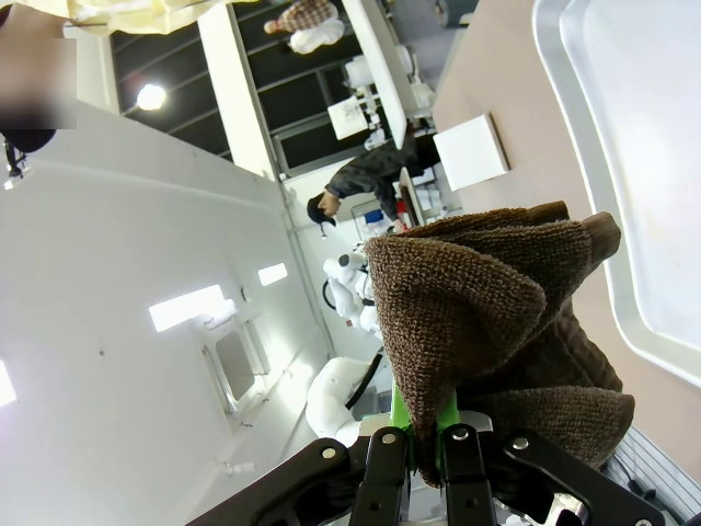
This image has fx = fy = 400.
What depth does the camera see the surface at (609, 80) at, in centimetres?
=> Approximately 26.6 cm
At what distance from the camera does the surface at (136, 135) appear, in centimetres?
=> Approximately 266.5 cm
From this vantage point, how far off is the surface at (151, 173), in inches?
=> Approximately 110.0 in
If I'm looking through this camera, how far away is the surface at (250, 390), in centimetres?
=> Approximately 327.1 cm
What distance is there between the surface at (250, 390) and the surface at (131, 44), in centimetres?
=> Approximately 586.4 cm
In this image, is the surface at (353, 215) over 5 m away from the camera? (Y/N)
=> Y
